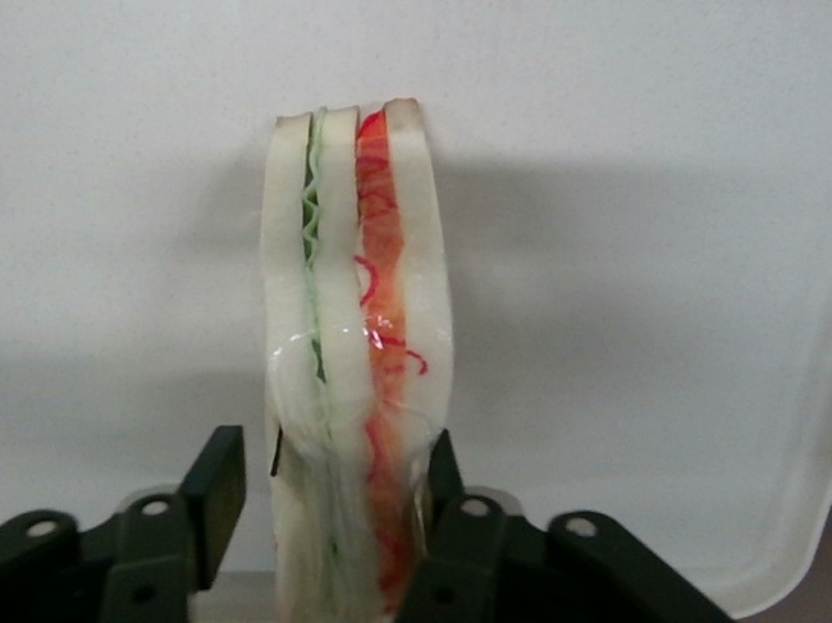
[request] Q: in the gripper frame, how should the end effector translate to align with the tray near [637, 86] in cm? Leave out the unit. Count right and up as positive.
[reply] [9.6, 10.5]
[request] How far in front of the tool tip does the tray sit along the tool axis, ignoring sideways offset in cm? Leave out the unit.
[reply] 4.5
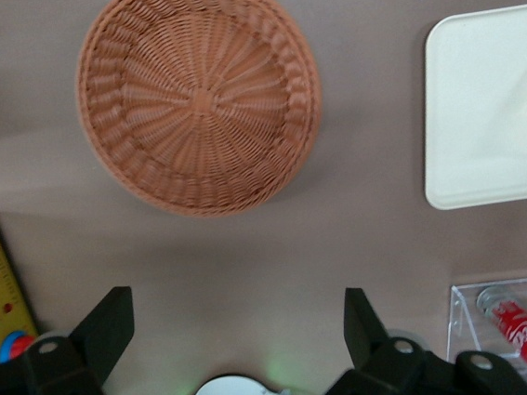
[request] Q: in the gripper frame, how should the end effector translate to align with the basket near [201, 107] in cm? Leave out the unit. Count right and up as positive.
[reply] [-7.5, 9.2]
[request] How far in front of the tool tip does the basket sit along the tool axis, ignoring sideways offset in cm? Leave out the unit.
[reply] 33.4
